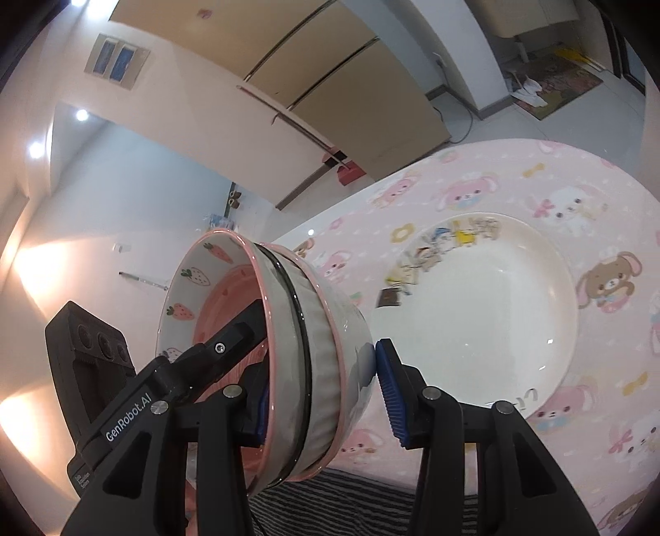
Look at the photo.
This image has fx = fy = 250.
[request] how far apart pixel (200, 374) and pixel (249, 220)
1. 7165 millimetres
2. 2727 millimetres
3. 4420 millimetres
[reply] 2.
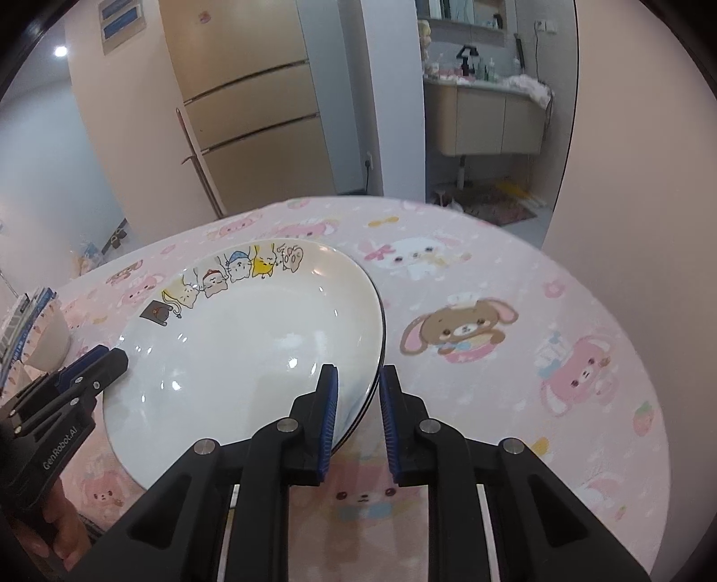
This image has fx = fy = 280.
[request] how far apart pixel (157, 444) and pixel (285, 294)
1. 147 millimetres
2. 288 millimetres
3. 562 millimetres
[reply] 1.
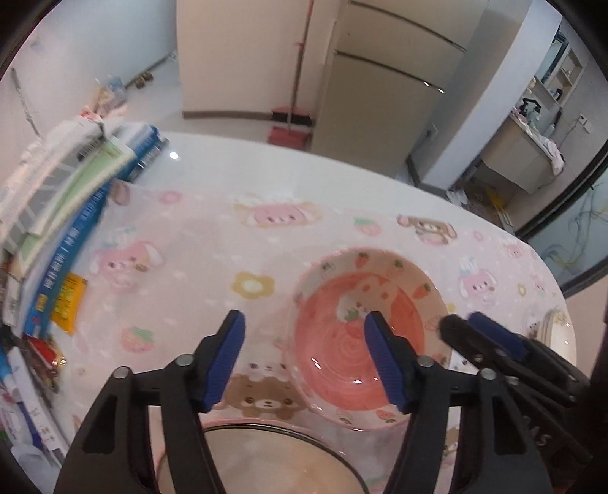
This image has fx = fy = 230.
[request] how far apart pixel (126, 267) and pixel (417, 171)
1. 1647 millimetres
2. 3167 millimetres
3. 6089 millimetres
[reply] 1.
